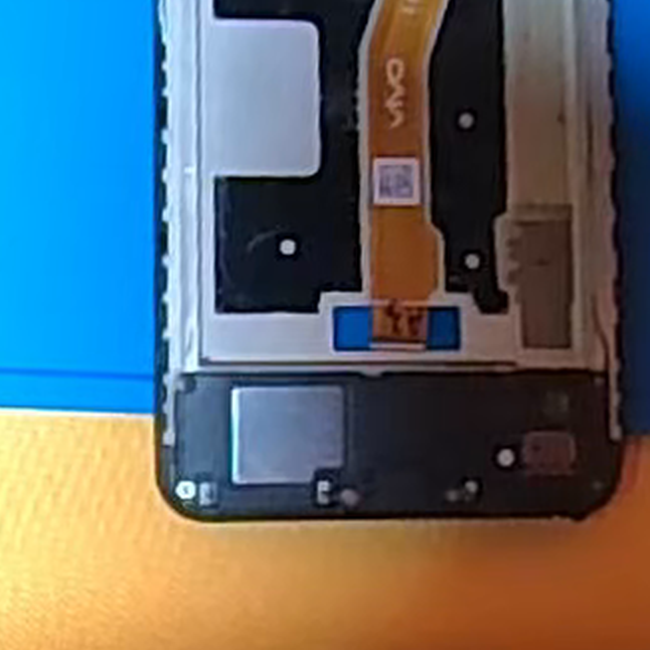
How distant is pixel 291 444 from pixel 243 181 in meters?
0.04

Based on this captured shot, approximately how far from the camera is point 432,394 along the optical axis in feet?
0.75

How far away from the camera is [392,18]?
0.23 meters

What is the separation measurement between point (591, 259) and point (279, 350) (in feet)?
0.17

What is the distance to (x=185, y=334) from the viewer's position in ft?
0.73

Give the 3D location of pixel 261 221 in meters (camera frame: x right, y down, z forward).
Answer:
(-0.010, -0.016, 0.228)

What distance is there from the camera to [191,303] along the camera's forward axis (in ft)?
0.73

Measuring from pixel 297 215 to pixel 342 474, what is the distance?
4.0 cm

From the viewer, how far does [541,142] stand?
0.777 ft

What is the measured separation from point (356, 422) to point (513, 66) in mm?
62

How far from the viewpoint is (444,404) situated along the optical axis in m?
0.23

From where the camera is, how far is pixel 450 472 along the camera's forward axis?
0.751ft

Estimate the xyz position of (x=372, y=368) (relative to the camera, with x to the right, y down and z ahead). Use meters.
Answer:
(0.007, 0.007, 0.228)

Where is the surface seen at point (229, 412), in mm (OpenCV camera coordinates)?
(-14, 13, 221)

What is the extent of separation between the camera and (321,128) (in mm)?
230

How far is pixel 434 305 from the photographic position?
9.16 inches
